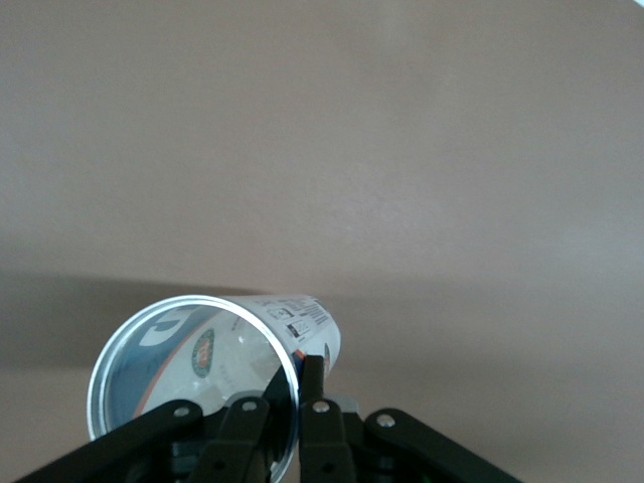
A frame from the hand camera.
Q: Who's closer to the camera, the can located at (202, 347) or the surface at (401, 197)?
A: The can located at (202, 347).
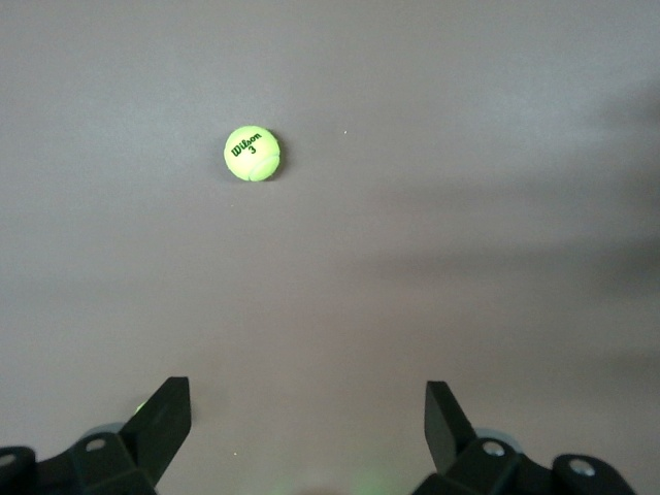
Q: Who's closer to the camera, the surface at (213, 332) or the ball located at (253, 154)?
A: The ball located at (253, 154).
